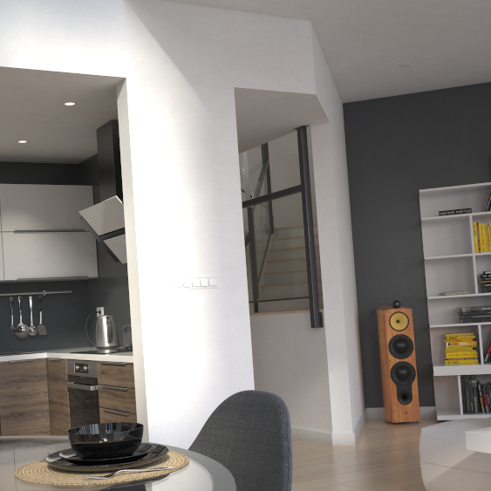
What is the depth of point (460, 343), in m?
6.861
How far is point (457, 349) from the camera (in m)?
6.857
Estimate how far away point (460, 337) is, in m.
6.867
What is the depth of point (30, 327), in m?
6.614
